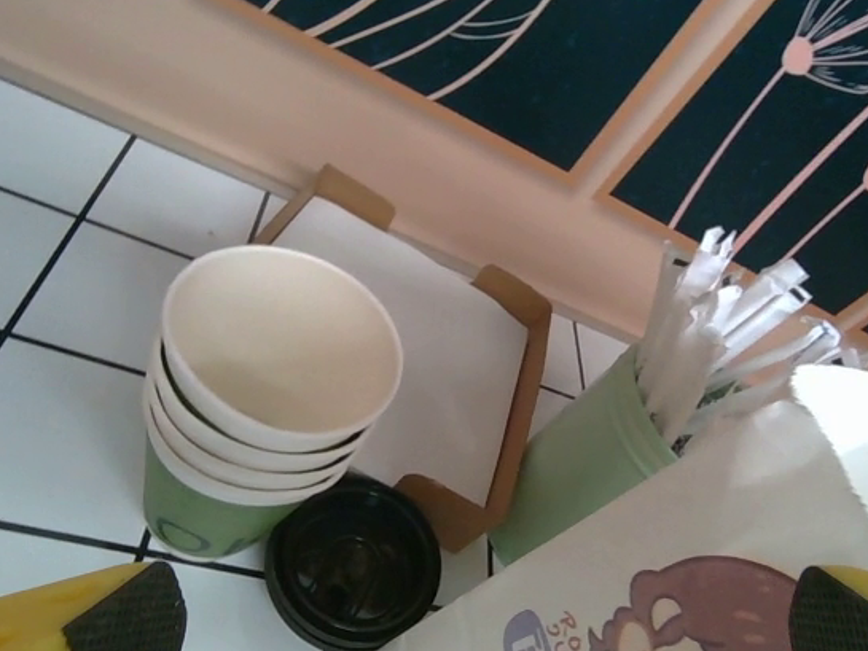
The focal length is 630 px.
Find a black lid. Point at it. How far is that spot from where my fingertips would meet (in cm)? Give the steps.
Where the fingertips would meet: at (487, 594), depth: about 9.4 cm
Black lid: at (351, 559), depth: about 33.7 cm
Forward = object depth - fingertip depth = 33.7 - 9.4 = 24.3 cm
Right of the fingertips: about -6.9 cm
Down from the fingertips: about 7.0 cm
Total distance = sqrt(forward^2 + right^2 + down^2) = sqrt(24.3^2 + (-6.9)^2 + 7.0^2) = 26.2 cm
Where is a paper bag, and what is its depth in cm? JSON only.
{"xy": [637, 627], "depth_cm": 18.1}
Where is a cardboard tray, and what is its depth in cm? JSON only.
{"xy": [457, 521], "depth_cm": 36.8}
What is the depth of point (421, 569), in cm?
34.2
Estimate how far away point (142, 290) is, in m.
0.390
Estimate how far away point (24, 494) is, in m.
0.294
